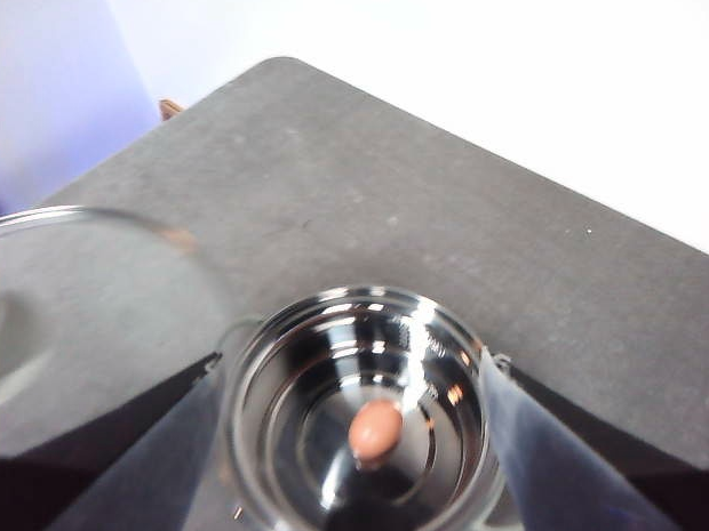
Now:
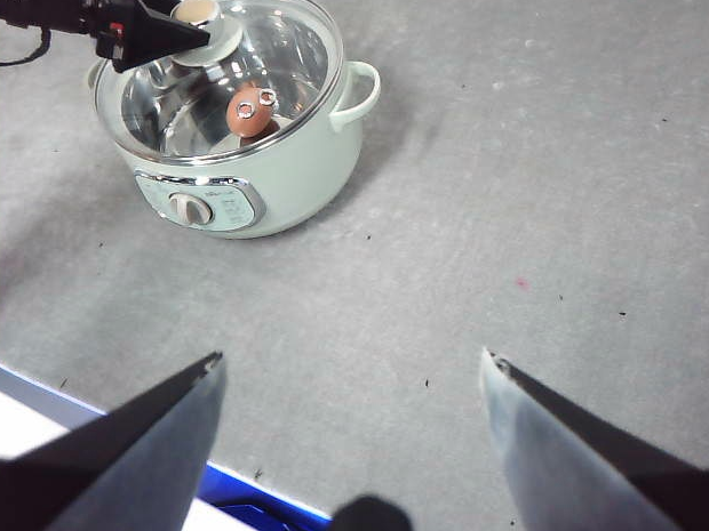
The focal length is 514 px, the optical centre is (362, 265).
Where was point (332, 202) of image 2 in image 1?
out of view
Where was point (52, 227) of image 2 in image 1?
hidden
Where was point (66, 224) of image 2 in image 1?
hidden
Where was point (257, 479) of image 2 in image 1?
out of view
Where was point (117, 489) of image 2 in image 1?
on the gripper
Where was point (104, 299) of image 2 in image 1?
out of view
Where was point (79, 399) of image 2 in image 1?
out of view
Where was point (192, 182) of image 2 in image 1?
out of view
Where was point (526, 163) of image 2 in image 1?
out of view
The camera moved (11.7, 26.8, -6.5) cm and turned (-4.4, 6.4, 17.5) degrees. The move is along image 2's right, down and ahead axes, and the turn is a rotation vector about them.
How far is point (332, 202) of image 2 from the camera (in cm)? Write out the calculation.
Match in image 1: out of view, so can't triangulate
Estimated depth ~ 55.9 cm
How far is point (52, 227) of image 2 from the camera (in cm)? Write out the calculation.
Match in image 1: hidden, so can't triangulate
Estimated depth ~ 58.9 cm
